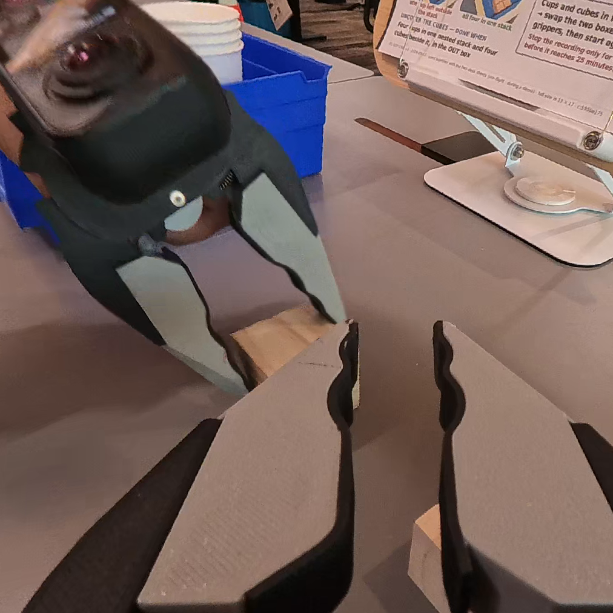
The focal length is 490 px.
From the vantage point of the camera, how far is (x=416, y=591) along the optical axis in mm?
200

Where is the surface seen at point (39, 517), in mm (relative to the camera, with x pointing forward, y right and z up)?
(253, -126, -104)

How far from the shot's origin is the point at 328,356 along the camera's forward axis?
0.115m

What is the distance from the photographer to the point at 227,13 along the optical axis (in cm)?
52.6

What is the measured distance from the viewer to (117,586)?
0.066 m

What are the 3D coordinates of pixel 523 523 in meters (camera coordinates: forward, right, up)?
(0.065, 0.032, -0.033)

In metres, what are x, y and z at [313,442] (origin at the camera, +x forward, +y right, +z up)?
(0.088, 0.002, -0.025)

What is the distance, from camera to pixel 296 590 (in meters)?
0.064

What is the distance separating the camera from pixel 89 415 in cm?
30.5

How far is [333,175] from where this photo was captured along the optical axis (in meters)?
0.560

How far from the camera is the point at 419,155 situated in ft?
1.956

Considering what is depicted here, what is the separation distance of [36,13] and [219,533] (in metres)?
0.153

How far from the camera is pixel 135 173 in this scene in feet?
0.462
